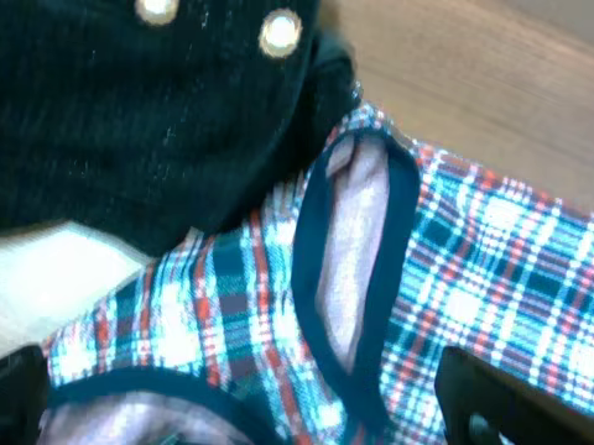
lateral delta fingertips to the black garment at pixel (45, 110)
Use centimeters.
Answer:
10.7 centimeters left
Measured only along the gripper's pointing direction, how far away from the fingertips is the black garment at pixel (45, 110)? Use centimeters.
Answer:
14.8 centimeters
If the end effector travels 8 centimeters straight along where it's pointed, does it stop short of the plaid garment at pixel (519, 284)?
Answer:
yes
